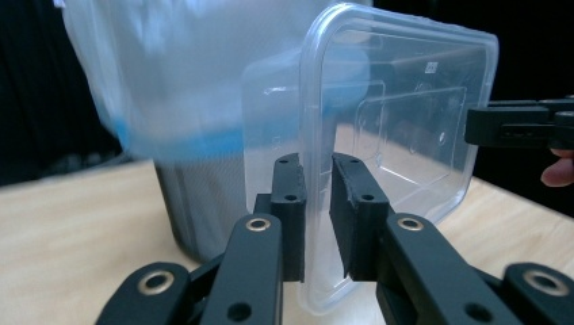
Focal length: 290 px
What's the distance to the spot at (458, 60) from the camera position? No need to be exact.
Answer: approximately 20 centimeters
how far away is the spot at (490, 68) from the spot at (458, 60)
No need to be exact.
Answer: approximately 4 centimeters
The spot at (84, 155) is how far from the camera? No need to be exact.
Answer: approximately 192 centimeters
Next: the spot at (280, 226) or the spot at (6, 192), which is closer to the camera?
Answer: the spot at (280, 226)
Find the depth of the spot at (490, 68). No need to be exact.
Answer: approximately 21 centimeters
What's farther from the viewpoint: the spot at (355, 256) or the spot at (20, 42)?
Answer: the spot at (20, 42)
I need the actual distance from the spot at (280, 226) to the spot at (20, 42), not the on-screen one. No need to be exact.
Answer: approximately 215 centimeters
